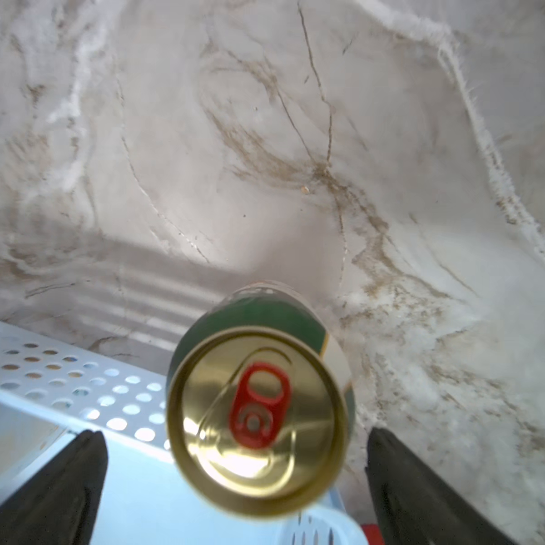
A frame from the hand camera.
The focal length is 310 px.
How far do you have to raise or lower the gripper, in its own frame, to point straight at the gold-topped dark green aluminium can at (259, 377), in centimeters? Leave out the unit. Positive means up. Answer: 2.1
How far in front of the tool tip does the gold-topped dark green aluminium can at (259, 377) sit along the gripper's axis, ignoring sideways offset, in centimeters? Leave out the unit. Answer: 0.5
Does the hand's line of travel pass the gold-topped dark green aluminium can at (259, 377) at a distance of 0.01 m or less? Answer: no
